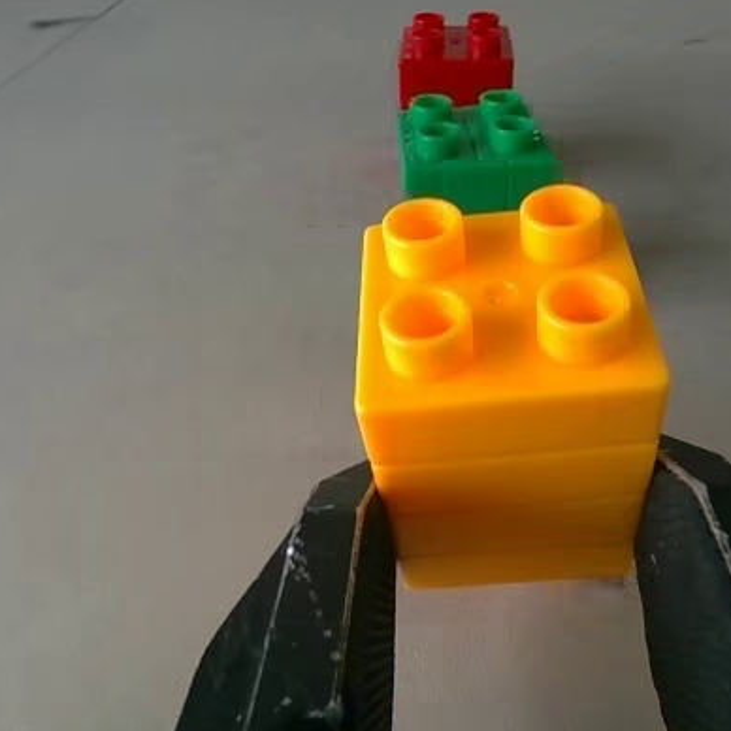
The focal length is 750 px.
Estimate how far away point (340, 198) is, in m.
0.227
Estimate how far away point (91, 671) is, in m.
0.115
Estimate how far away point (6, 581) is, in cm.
13.0
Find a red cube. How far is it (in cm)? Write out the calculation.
Pixel: (462, 63)
Opposite edges: (398, 61), (511, 56)
Size in pixels = √((511 - 398)² + (61 - 56)²) = 113 px
Real size ≈ 3.1 cm
Distance from the camera = focal length × real size / size in pixels = 750 × 3.1 / 113 = 20.6 cm
